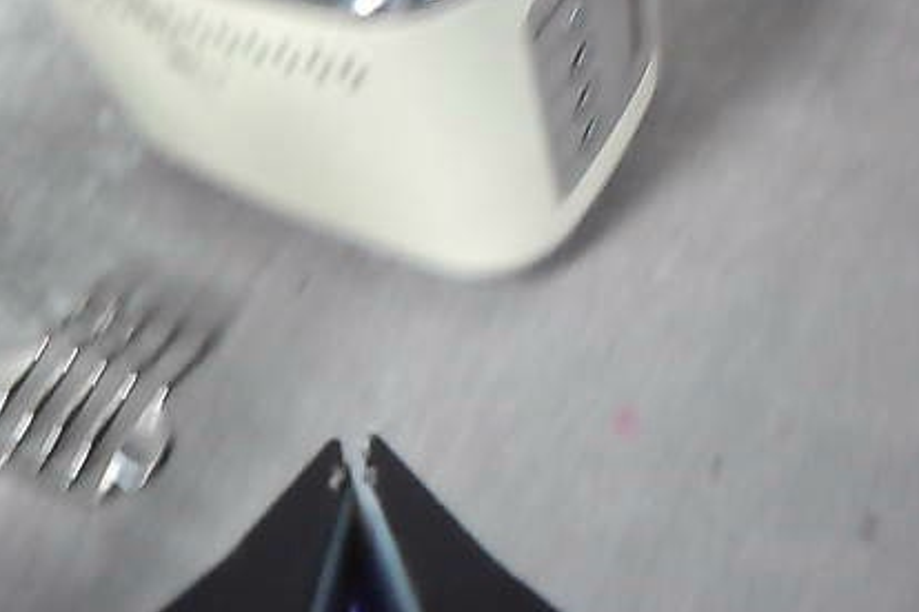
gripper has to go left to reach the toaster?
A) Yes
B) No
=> B)
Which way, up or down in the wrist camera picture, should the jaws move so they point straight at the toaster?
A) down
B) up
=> B)
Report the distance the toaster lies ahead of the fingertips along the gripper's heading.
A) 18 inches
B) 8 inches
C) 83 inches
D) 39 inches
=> B)
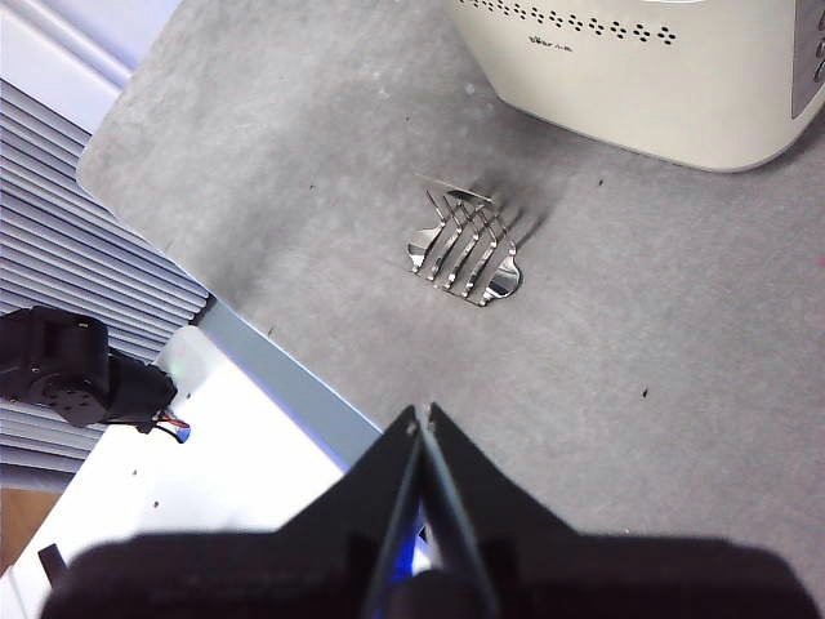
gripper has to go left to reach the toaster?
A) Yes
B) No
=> B)
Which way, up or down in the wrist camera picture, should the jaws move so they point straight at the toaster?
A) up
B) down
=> A)
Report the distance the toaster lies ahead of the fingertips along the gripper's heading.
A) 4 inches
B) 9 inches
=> B)
